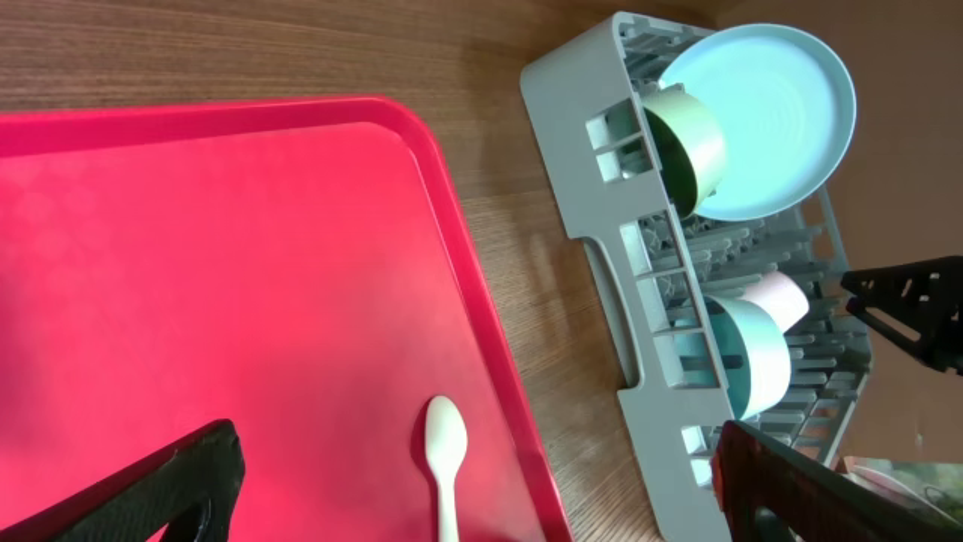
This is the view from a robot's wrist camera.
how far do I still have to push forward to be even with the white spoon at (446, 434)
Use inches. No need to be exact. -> 7 inches
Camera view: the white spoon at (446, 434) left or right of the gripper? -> left
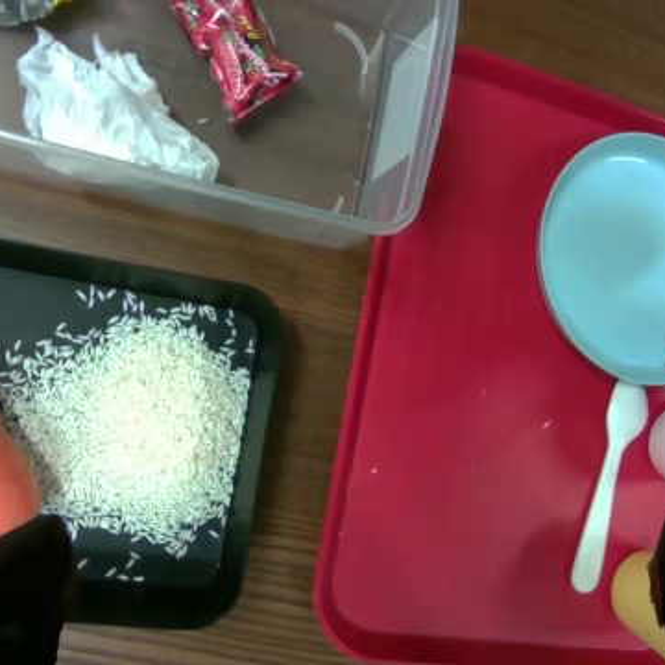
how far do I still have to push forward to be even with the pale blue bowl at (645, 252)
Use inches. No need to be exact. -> 14 inches
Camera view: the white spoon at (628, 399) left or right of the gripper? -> right
